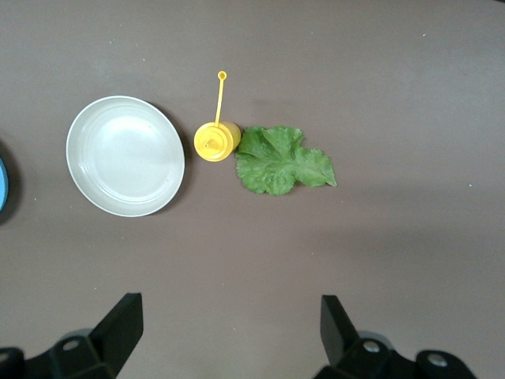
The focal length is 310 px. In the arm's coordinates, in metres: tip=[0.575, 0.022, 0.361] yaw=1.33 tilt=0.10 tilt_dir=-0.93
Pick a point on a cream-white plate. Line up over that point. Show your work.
Cream-white plate: at (125, 153)
Going straight down, the gripper lands at: (259, 185)
Offset right in the image ≈ -0.227 m
Offset up in the image ≈ 0.056 m
Image right, in the arm's axes = (cos(yaw), sin(yaw)) = (cos(1.33), sin(1.33)) = (0.238, 0.971)
Image up, in the arm's axes = (-sin(yaw), cos(yaw)) = (-0.971, 0.238)
Move = offset right · image right + offset up · image up = -0.227 · (0.238, 0.971) + 0.056 · (-0.971, 0.238) = (-0.108, -0.207) m
New position = tip + move = (0.575, 0.022) + (-0.108, -0.207) = (0.467, -0.185) m
Distance to move = √((-0.108)² + (-0.207)²) = 0.233 m
Already lined up (within 0.02 m)? 0.233 ≥ 0.02, so no
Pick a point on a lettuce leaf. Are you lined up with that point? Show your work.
Lettuce leaf: at (272, 161)
Going straight down, the gripper lands at: (259, 185)
Offset right in the image ≈ 0.022 m
Offset up in the image ≈ 0.040 m
Image right, in the arm's axes = (cos(yaw), sin(yaw)) = (cos(1.33), sin(1.33)) = (0.238, 0.971)
Image up, in the arm's axes = (-sin(yaw), cos(yaw)) = (-0.971, 0.238)
Move = offset right · image right + offset up · image up = 0.022 · (0.238, 0.971) + 0.040 · (-0.971, 0.238) = (-0.034, 0.031) m
New position = tip + move = (0.575, 0.022) + (-0.034, 0.031) = (0.541, 0.053) m
Distance to move = √((-0.034)² + 0.031²) = 0.046 m
Lined up (within 0.02 m)? 0.046 ≥ 0.02, so no
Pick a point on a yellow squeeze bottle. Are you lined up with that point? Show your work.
Yellow squeeze bottle: at (218, 137)
Going straight down, the gripper lands at: (259, 185)
Offset right in the image ≈ -0.042 m
Offset up in the image ≈ 0.082 m
Image right, in the arm's axes = (cos(yaw), sin(yaw)) = (cos(1.33), sin(1.33)) = (0.238, 0.971)
Image up, in the arm's axes = (-sin(yaw), cos(yaw)) = (-0.971, 0.238)
Move = offset right · image right + offset up · image up = -0.042 · (0.238, 0.971) + 0.082 · (-0.971, 0.238) = (-0.090, -0.021) m
New position = tip + move = (0.575, 0.022) + (-0.090, -0.021) = (0.485, 0.001) m
Distance to move = √((-0.090)² + (-0.021)²) = 0.092 m
Lined up (within 0.02 m)? 0.092 ≥ 0.02, so no
